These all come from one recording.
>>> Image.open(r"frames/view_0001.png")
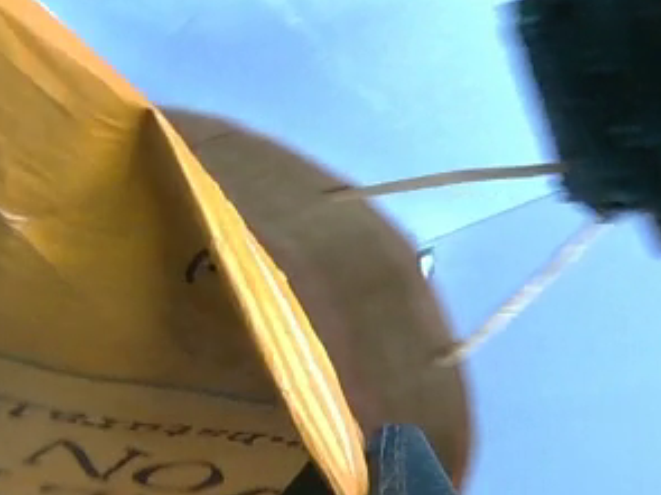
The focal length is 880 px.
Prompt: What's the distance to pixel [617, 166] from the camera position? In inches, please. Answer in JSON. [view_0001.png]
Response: {"value_in": 8.3}

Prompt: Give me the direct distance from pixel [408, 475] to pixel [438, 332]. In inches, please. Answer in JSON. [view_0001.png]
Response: {"value_in": 7.9}

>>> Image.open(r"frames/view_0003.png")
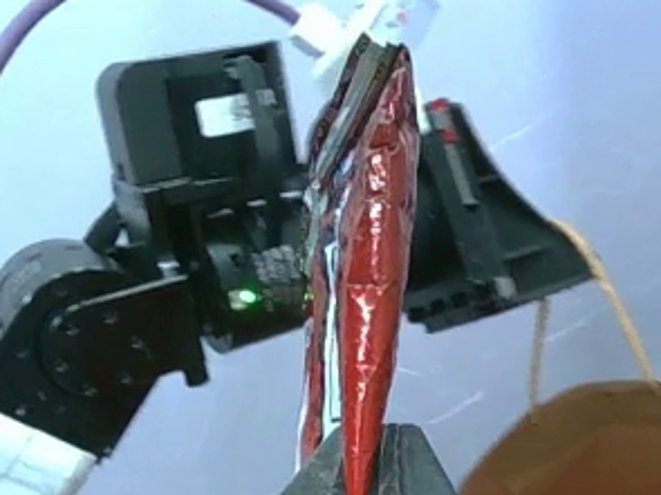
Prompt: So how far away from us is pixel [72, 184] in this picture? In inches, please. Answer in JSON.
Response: {"value_in": 24.5}

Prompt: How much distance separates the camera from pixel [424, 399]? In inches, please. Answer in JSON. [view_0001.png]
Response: {"value_in": 12.3}

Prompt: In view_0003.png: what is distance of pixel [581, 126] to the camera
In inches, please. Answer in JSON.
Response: {"value_in": 29.8}

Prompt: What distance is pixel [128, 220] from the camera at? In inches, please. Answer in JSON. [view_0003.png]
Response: {"value_in": 13.6}

